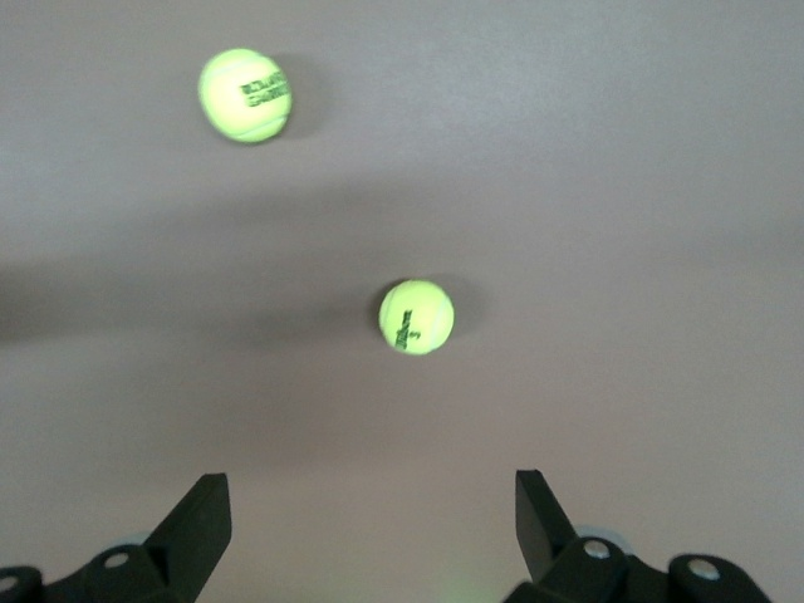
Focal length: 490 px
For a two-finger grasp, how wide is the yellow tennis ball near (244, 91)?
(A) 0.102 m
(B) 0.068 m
B

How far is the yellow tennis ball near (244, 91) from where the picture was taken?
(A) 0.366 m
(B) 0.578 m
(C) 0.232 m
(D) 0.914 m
A

